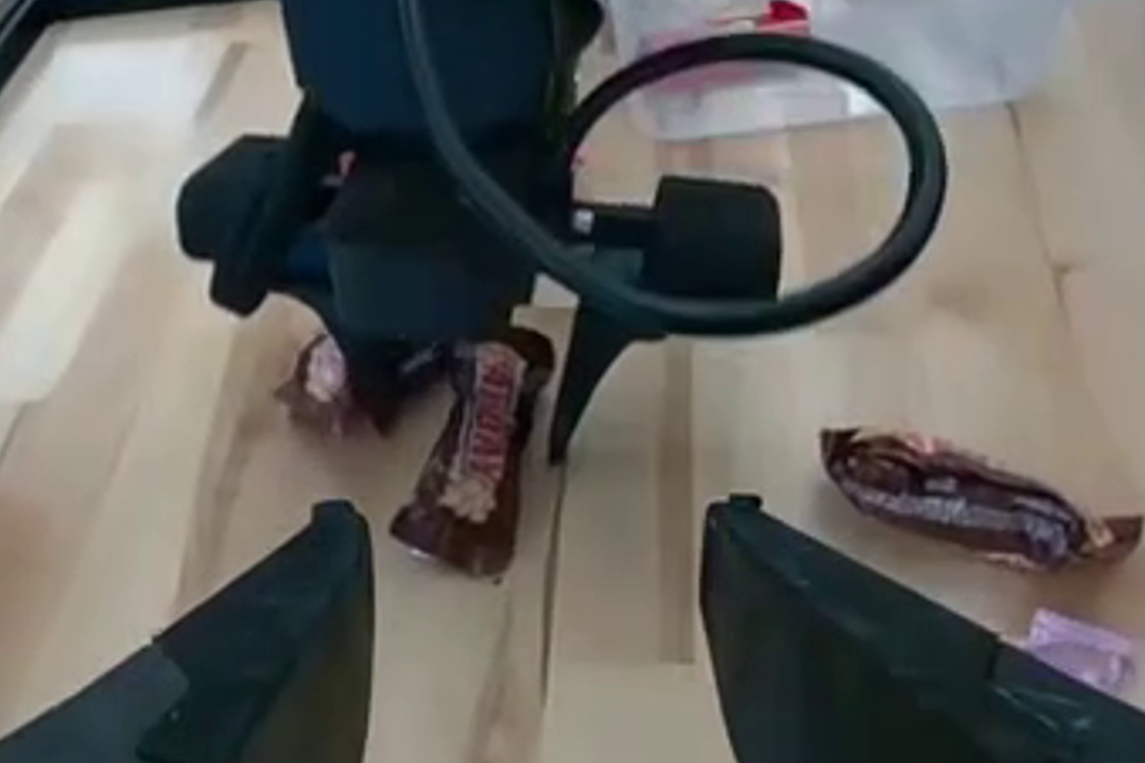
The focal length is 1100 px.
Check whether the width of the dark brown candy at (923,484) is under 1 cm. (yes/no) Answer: no
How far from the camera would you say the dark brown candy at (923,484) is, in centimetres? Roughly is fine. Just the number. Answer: 33
